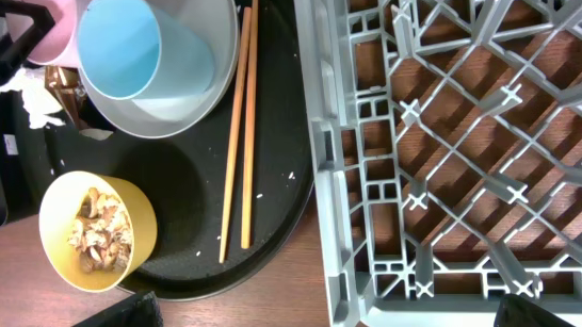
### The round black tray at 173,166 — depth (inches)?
13.9

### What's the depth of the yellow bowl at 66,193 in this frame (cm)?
35.8

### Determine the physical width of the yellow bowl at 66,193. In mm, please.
122

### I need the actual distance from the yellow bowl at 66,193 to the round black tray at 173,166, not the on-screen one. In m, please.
0.118

